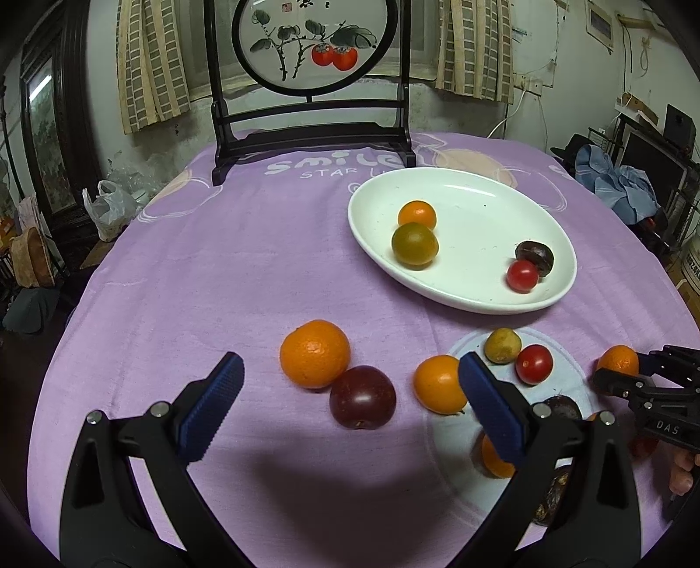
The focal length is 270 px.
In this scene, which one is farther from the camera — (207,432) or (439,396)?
(439,396)

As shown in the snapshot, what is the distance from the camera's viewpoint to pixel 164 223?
306 millimetres

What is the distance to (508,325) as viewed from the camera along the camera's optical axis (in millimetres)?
197

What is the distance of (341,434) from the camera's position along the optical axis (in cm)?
14.4

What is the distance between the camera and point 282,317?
0.683 ft

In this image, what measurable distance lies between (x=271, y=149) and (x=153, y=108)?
0.705m

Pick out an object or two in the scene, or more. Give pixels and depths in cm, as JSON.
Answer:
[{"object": "dark plum", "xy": [362, 396], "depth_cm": 13.4}, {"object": "small orange", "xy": [440, 385], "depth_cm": 14.1}, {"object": "round painted screen", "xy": [313, 79], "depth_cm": 36.7}, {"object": "white oval plate", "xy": [477, 302], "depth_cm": 17.0}]

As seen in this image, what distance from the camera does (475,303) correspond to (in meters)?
0.170

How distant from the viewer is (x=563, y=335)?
0.604 feet

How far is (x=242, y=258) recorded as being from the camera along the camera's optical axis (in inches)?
10.12

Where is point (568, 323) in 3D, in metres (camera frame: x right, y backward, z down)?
(0.209, -0.192, 0.045)

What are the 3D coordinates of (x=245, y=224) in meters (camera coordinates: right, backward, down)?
(-0.125, -0.301, -0.063)

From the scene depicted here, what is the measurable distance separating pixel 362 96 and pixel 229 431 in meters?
1.130

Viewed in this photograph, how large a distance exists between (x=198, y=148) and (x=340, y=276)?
1.133 m

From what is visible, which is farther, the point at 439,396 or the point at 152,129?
the point at 152,129

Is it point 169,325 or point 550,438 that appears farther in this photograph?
point 169,325

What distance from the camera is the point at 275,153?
47.3cm

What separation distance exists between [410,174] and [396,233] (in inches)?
6.12
